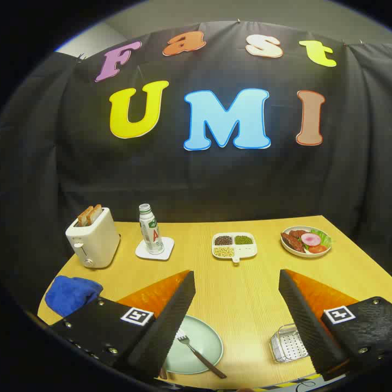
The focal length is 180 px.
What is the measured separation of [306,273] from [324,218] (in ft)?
1.542

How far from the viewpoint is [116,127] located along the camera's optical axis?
62.4cm

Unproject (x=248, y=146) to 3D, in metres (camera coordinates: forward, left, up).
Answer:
(0.632, -0.192, 0.223)

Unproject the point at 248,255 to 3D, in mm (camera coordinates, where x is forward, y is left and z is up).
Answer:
(507, -157, -217)

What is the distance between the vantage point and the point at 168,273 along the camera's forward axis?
0.464 m

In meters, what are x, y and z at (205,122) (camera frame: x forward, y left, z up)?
(0.607, -0.021, 0.313)

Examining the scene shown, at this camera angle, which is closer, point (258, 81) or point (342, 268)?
point (342, 268)

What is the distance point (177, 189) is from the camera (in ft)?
2.365

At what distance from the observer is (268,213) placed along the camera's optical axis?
0.741 metres

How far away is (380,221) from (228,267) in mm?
782

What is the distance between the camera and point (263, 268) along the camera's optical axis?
45.0 cm

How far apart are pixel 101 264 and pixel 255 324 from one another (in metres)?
0.474

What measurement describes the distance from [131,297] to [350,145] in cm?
95.5

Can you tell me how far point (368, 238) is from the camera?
546mm

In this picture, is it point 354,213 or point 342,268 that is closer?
point 342,268

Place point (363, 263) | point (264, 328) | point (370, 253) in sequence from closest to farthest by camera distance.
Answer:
point (264, 328)
point (363, 263)
point (370, 253)

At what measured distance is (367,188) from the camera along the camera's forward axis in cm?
56.3

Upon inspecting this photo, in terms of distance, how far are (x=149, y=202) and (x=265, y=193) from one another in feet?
1.655

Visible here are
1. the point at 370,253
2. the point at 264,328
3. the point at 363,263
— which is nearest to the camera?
the point at 264,328

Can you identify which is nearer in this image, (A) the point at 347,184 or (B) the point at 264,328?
(B) the point at 264,328

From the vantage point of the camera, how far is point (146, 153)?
2.186 ft

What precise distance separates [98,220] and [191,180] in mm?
396

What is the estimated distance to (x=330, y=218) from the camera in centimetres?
71.5
